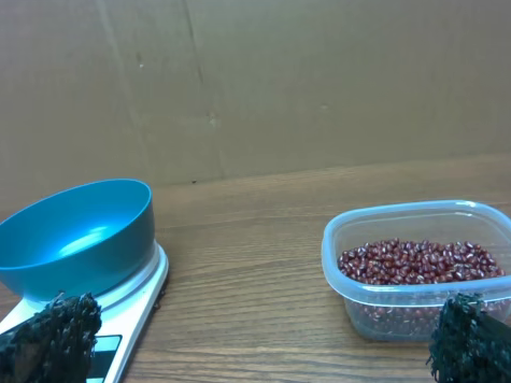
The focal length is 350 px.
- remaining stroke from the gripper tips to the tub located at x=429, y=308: 4 inches
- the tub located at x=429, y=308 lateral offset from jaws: 4 inches to the right
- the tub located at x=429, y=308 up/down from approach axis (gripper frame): 4 inches down
